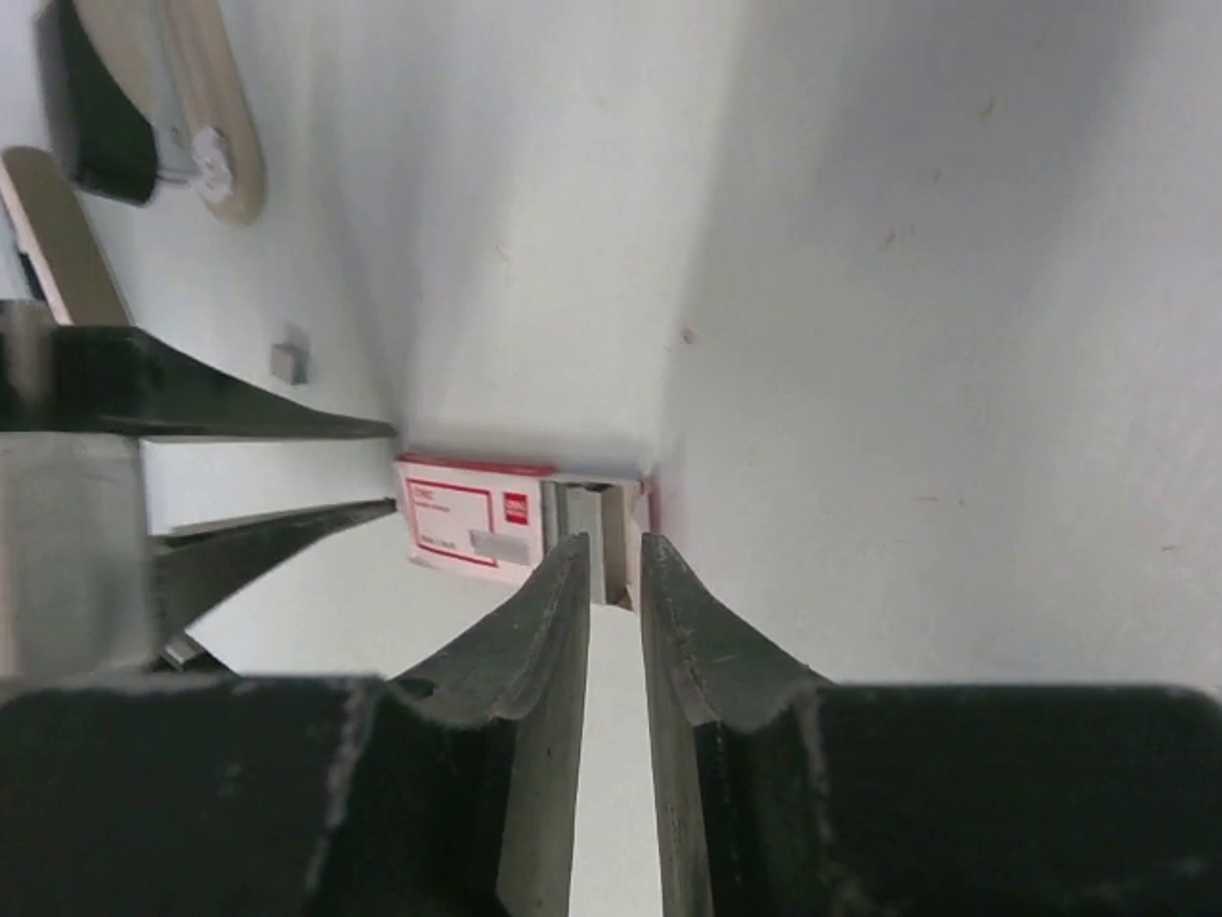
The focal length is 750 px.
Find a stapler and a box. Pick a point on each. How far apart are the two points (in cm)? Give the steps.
Stapler: at (146, 106), depth ≈ 25.5 cm
Box: at (485, 520), depth ≈ 23.3 cm
Difference in the image plane ≈ 18.6 cm
Depth difference = 25.5 − 23.3 = 2.2 cm
Total distance = √(difference in the image plane² + depth difference²) = √(18.6² + 2.2²) = 18.7 cm
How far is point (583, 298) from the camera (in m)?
0.210
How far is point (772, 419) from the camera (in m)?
0.187
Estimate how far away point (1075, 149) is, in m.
0.141
